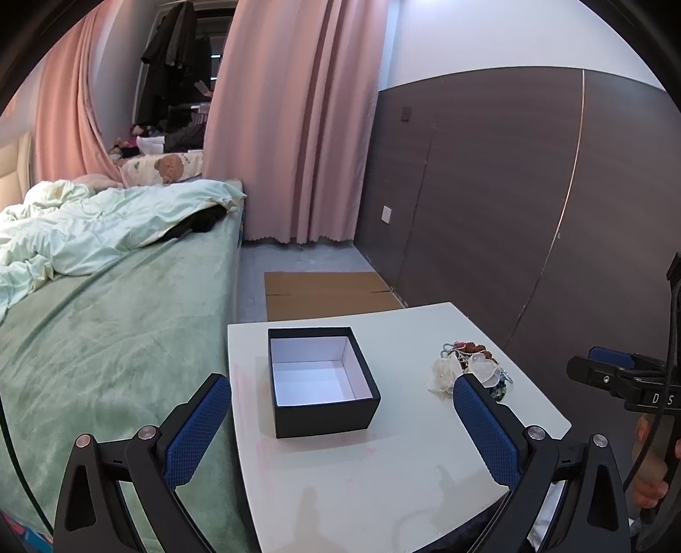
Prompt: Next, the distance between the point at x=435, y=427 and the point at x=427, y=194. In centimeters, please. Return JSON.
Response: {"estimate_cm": 107.9}

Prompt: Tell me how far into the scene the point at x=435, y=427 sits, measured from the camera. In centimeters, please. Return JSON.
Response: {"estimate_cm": 26.9}

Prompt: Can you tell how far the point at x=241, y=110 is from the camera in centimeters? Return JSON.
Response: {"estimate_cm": 130.7}

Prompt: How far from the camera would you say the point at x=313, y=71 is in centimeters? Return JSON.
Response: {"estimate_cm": 126.7}

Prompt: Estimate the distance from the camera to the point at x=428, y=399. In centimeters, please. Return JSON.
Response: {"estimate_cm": 30.8}

